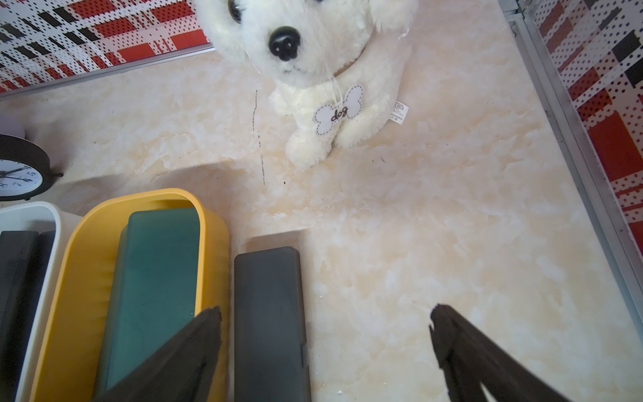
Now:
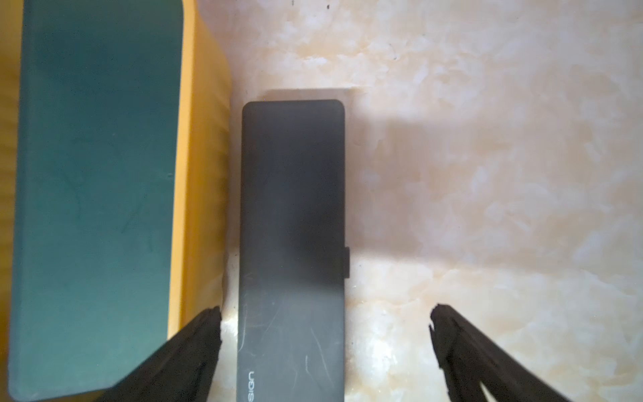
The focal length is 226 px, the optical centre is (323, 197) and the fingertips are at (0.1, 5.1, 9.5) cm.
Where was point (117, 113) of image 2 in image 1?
[164, 283]
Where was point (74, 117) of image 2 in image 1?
[142, 291]
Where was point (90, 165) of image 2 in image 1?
[147, 318]
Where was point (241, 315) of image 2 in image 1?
out of view
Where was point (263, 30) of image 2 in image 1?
[247, 201]
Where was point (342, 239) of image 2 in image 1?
[304, 334]
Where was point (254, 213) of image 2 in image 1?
[242, 330]
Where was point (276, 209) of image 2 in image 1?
[256, 324]
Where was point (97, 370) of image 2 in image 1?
out of view
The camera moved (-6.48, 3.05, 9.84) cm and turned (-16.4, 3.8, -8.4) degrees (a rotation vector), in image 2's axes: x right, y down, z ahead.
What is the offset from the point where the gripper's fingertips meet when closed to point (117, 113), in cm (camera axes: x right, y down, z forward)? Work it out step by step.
Same point in image 1: (164, 283)
Lens distortion: small, but non-square pixels can throw off triangulation
Depth ≈ 11.7 cm
Right of the camera ≈ -10.7 cm
Down from the camera ≈ -4.1 cm
From the fingertips = (right, down, depth) − fingertips = (-10.7, -4.1, 11.7) − (0.1, 5.1, 9.5) = (-10.8, -9.2, 2.2) cm
Would the fingertips close on that exact spot? no
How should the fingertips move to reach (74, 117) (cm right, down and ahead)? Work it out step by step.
Same point in image 1: (142, 291)
Lens distortion: small, but non-square pixels can throw off triangulation
Depth ≈ 11.3 cm
Right of the camera ≈ -12.5 cm
Down from the camera ≈ -3.8 cm
From the fingertips = (right, down, depth) − fingertips = (-12.5, -3.8, 11.3) − (0.1, 5.1, 9.5) = (-12.6, -8.9, 1.8) cm
Would the fingertips close on that exact spot? no
